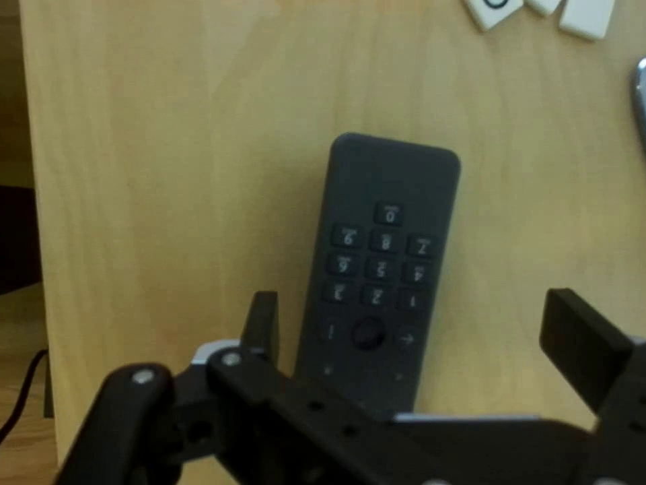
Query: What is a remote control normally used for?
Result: Operating a device from a distance
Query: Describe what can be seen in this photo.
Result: A dark remote control with numbered buttons lies on a light wooden surface, appearing upside down to the camera. Black gripper parts reach in from the bottom and right of the view. Some white pieces sit near the top edge, and a dark cable is visible at the lower left.
Query: How far is the desk seen at (x=169, y=201) located from point (x=445, y=199), in cm? No need to be exact. Answer in JSON.
Result: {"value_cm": 10}
Query: How far is point (x=636, y=345) away from point (x=435, y=191), in cm? No need to be exact. Answer in JSON.
Result: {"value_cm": 8}
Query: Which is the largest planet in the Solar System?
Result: Jupiter
